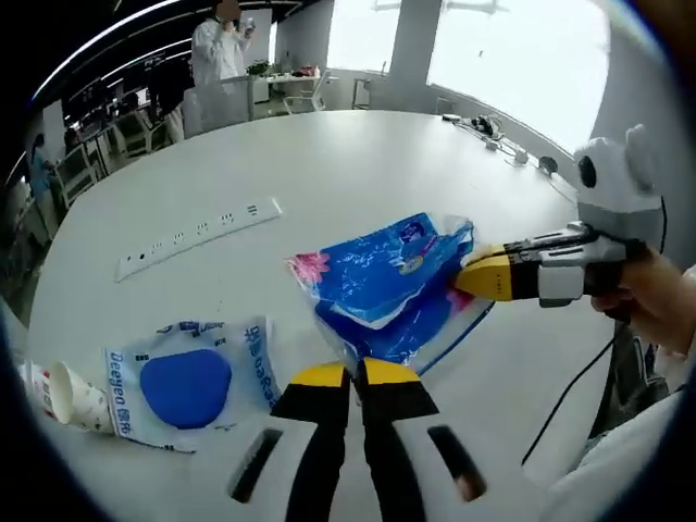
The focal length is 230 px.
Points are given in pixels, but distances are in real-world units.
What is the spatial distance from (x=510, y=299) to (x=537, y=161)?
1.471 meters

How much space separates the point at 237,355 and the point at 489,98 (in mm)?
2432

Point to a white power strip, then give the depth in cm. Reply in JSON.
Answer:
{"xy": [199, 236], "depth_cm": 27.5}

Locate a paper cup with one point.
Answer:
(65, 394)

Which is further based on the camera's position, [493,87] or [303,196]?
[493,87]

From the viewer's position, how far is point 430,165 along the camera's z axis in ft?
1.676

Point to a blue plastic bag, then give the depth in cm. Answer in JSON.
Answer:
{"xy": [386, 285], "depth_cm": 15.0}

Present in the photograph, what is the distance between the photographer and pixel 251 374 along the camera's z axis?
16.5 cm

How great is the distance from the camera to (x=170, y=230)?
0.277 m

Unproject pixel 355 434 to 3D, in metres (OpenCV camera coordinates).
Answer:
(0.000, 0.148, 0.151)

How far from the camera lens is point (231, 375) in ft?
0.533

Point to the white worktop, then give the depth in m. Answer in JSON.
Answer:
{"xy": [359, 163], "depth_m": 0.461}

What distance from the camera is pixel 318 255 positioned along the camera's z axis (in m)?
0.165

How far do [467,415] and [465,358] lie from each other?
64 mm

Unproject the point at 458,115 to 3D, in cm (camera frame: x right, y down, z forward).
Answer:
(99.7, -137.3, 173.3)

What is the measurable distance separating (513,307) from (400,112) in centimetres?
104.5

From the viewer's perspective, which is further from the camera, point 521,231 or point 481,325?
point 521,231

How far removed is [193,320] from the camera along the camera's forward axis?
0.196m

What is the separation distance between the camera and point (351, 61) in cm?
254.2

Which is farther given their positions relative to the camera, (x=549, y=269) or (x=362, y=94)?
(x=362, y=94)

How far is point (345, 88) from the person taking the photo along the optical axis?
2.745 m
